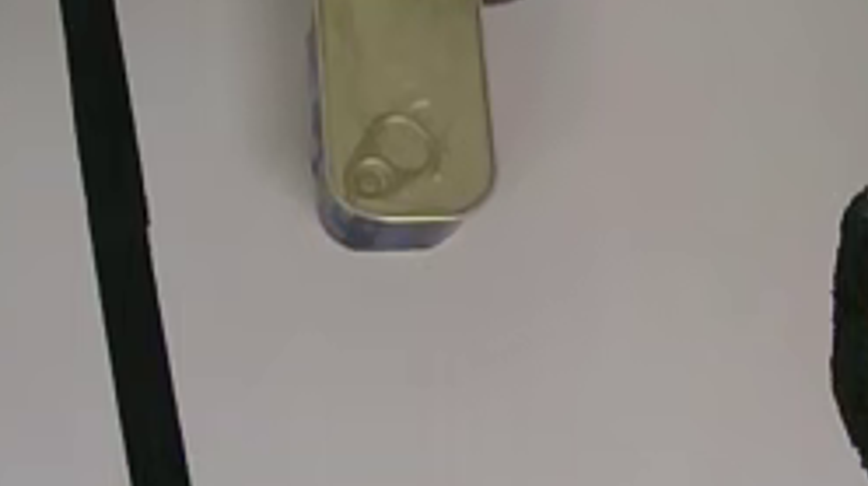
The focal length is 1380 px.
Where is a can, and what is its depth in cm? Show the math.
Position in the image: (400, 78)
Opposite edges: (313, 94), (484, 94)
Apparent size = 484 − 313 = 171 px
Real size ≈ 5.7 cm
Distance from the camera = focal length × real size ÷ apparent size = 1380 × 5.7 ÷ 171 = 46.0 cm
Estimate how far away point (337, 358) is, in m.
0.464
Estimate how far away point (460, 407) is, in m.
0.467
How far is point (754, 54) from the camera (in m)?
0.544
